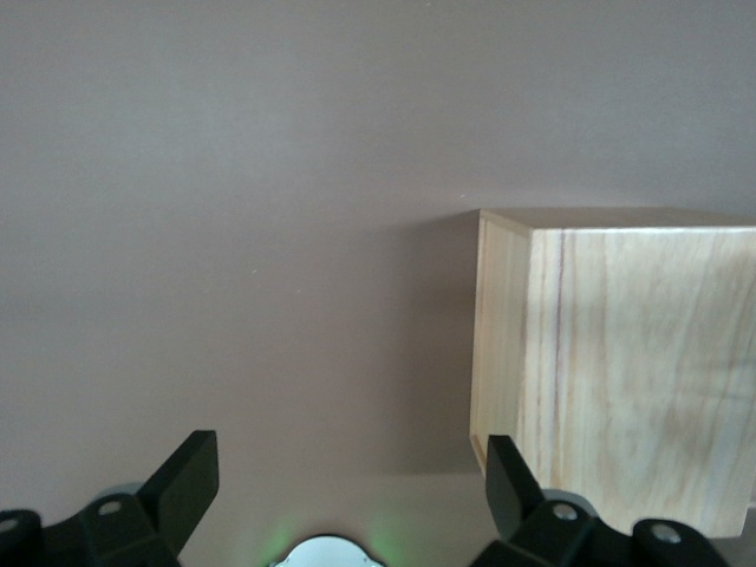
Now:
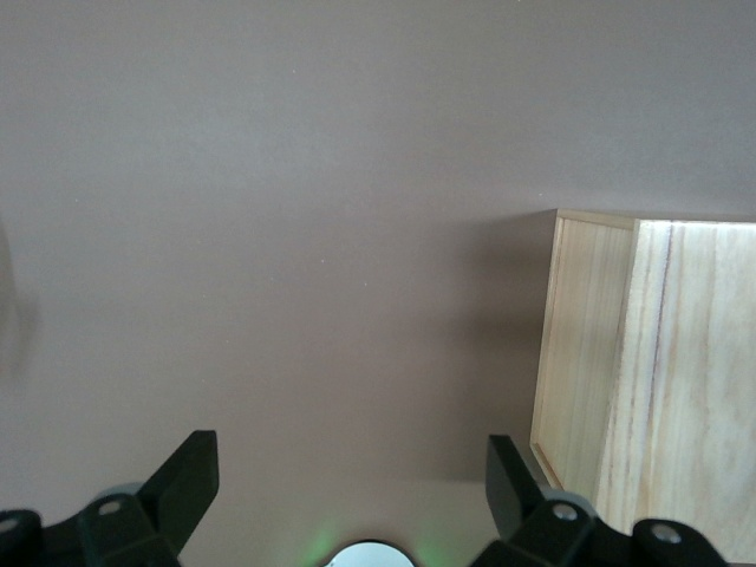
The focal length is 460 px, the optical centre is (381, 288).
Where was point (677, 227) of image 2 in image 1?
[568, 234]
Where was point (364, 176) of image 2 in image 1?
[288, 187]
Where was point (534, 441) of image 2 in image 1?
[473, 432]
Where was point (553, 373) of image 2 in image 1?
[483, 369]
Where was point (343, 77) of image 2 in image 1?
[259, 89]
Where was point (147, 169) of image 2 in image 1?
[70, 191]
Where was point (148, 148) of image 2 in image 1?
[69, 169]
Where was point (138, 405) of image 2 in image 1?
[87, 422]
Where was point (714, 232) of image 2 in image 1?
[602, 237]
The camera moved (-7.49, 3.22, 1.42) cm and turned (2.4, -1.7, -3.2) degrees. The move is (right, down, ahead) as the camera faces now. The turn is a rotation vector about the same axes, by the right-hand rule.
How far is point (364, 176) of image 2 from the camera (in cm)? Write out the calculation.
In image 1: (288, 187)
Lens distortion: small
Corrected for the turn = (288, 187) rotated by (-2.4, 1.7, 3.2) degrees = (308, 203)
Shift in x = 308 - 364 = -56 px
Pixels from centre = 308 - 381 = -73 px
Depth = (focal length · move right - pixels from centre · move ahead) / shift = (460 · (-7.49) - (-73) · 1.42) / (-56) = (-3445.4 - (-103.66)) / (-56) = -3341.74 / (-56) = 59.7 cm
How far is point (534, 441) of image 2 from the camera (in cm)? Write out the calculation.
In image 1: (473, 432)
Lens distortion: small
Corrected for the turn = (473, 432) rotated by (-2.4, 1.7, 3.2) degrees = (480, 460)
Shift in x = 480 - 534 = -54 px
Pixels from centre = 480 - 381 = 99 px
Depth = (focal length · move right - pixels from centre · move ahead) / shift = (460 · (-7.49) - 99 · 1.42) / (-54) = (-3445.4 - 140.58) / (-54) = -3585.98 / (-54) = 66.4 cm
